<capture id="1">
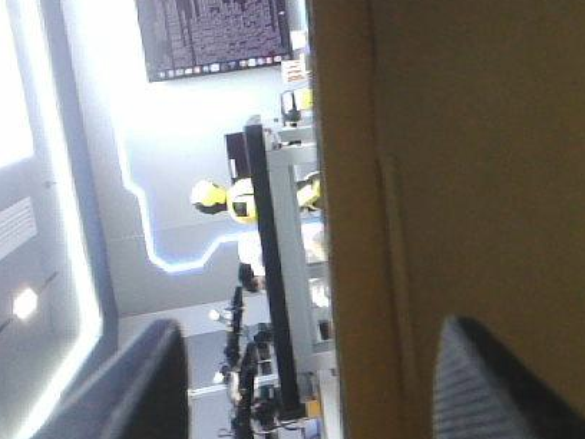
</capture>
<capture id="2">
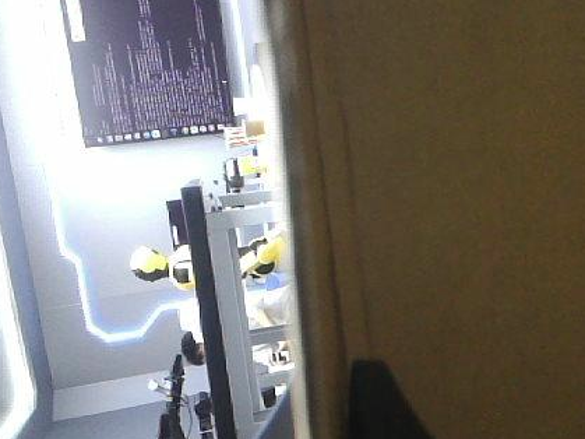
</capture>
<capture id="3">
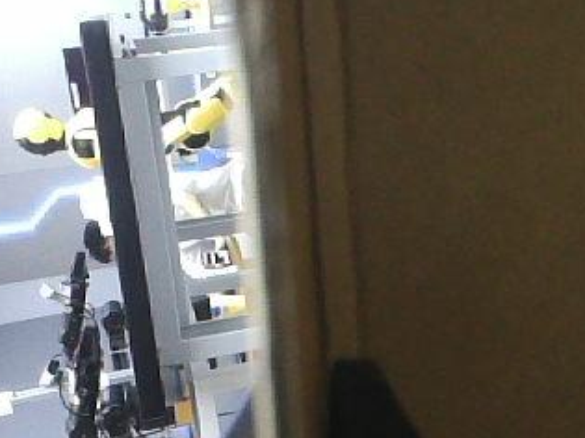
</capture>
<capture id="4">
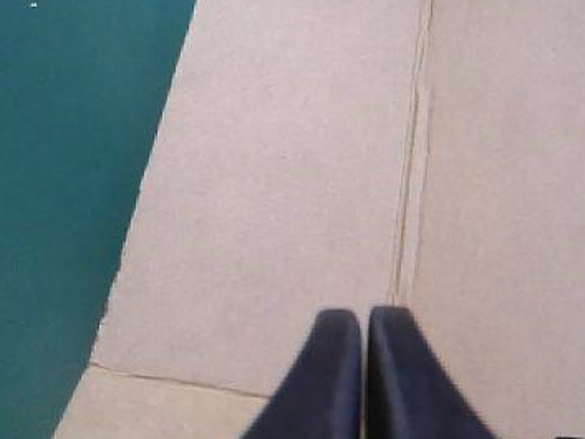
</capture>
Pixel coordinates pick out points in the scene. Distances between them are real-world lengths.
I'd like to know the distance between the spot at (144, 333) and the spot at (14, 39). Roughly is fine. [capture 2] ~2.0 m
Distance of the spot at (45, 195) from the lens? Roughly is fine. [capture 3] ~4.6 m
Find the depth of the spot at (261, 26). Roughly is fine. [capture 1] ~4.5 m
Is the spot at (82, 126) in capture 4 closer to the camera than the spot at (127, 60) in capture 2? yep
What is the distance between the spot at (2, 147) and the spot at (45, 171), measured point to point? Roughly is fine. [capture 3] ~0.2 m
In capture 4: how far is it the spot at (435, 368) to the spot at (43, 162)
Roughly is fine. ~0.3 m
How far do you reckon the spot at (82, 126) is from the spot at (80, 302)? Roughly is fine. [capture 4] ~0.1 m
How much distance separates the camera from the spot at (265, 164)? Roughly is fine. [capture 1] ~1.6 m
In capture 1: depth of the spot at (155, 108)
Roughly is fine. ~4.6 m
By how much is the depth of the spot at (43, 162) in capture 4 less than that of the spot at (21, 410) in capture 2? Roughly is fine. 4.0 m
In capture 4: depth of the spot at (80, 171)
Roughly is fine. ~0.4 m
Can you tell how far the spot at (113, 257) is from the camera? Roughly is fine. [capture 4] ~0.4 m
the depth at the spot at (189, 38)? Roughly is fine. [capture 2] ~4.5 m
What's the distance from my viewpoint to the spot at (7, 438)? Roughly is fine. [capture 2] ~4.2 m
